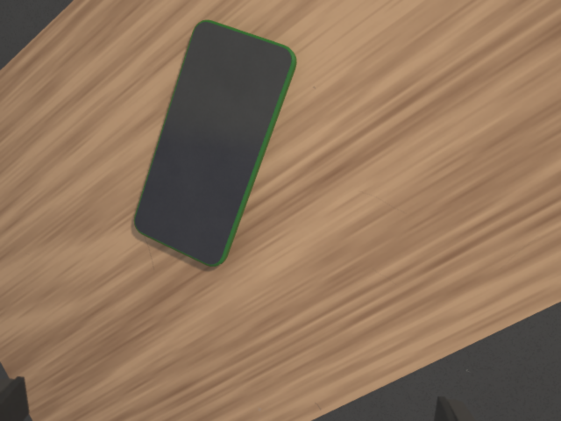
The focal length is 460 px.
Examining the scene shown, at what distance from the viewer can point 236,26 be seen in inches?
12.26

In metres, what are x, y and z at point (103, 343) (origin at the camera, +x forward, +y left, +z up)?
(0.364, 0.140, -0.105)

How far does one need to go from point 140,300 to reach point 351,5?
257 mm

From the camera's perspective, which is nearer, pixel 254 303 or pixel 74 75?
pixel 254 303

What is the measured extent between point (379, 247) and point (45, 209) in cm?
26.5

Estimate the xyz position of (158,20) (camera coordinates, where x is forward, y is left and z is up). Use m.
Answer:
(0.327, 0.087, 0.135)

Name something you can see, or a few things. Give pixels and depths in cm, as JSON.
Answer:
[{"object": "phone", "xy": [213, 140], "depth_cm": 31.4}]

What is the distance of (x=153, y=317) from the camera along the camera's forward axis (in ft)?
1.146

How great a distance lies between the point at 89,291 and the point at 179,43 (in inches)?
7.98

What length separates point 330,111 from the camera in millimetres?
299

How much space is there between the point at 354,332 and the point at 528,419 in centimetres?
11.6

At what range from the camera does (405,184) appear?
0.290 meters

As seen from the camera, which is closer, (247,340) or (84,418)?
(247,340)

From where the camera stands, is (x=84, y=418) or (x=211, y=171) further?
(x=84, y=418)

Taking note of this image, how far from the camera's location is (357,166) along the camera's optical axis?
29.7cm

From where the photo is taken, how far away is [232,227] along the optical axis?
1.038 ft

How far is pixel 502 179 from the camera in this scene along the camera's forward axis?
274 mm

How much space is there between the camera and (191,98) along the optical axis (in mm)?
316
